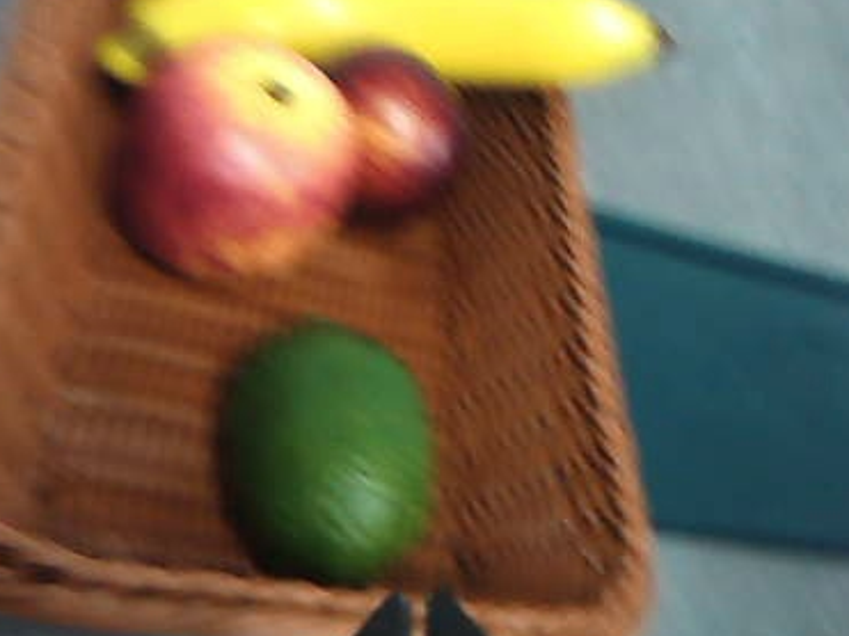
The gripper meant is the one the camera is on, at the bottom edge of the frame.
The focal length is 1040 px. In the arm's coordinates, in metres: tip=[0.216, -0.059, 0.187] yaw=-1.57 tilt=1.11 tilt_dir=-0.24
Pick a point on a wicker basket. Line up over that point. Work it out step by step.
Wicker basket: pixel (53, 458)
Going straight down, the gripper lands: below the image
Offset right in the image ~ -0.040 m
Offset up in the image ~ 0.112 m
Image right, in the arm's axes = (cos(yaw), sin(yaw)) = (cos(-1.57), sin(-1.57)) = (0.001, -1.000)
Image up, in the arm's axes = (-sin(yaw), cos(yaw)) = (1.000, 0.001)
Move = offset right * image right + offset up * image up = -0.040 * (0.001, -1.000) + 0.112 * (1.000, 0.001) = (0.112, 0.040) m
New position = tip + move = (0.216, -0.059) + (0.112, 0.040) = (0.328, -0.019) m
Distance to move = sqrt(0.112**2 + 0.040**2) = 0.119 m
Lined up already (within 0.02 m)? 0.119 >= 0.02, so no
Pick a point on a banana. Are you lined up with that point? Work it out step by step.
Banana: pixel (490, 28)
Going straight down, the gripper lands: below the image
Offset right in the image ~ 0.063 m
Offset up in the image ~ 0.280 m
Image right, in the arm's axes = (cos(yaw), sin(yaw)) = (cos(-1.57), sin(-1.57)) = (0.001, -1.000)
Image up, in the arm's axes = (-sin(yaw), cos(yaw)) = (1.000, 0.001)
Move = offset right * image right + offset up * image up = 0.063 * (0.001, -1.000) + 0.280 * (1.000, 0.001) = (0.280, -0.063) m
New position = tip + move = (0.216, -0.059) + (0.280, -0.063) = (0.496, -0.122) m
Distance to move = sqrt(0.280**2 + (-0.063)**2) = 0.287 m
Lined up (within 0.02 m)? 0.287 >= 0.02, so no
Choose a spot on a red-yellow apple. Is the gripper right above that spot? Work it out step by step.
Red-yellow apple: pixel (236, 177)
Going straight down, the gripper lands: below the image
Offset right in the image ~ -0.015 m
Offset up in the image ~ 0.175 m
Image right, in the arm's axes = (cos(yaw), sin(yaw)) = (cos(-1.57), sin(-1.57)) = (0.001, -1.000)
Image up, in the arm's axes = (-sin(yaw), cos(yaw)) = (1.000, 0.001)
Move = offset right * image right + offset up * image up = -0.015 * (0.001, -1.000) + 0.175 * (1.000, 0.001) = (0.175, 0.015) m
New position = tip + move = (0.216, -0.059) + (0.175, 0.015) = (0.391, -0.044) m
Distance to move = sqrt(0.175**2 + 0.015**2) = 0.176 m
Lined up (within 0.02 m)? 0.176 >= 0.02, so no
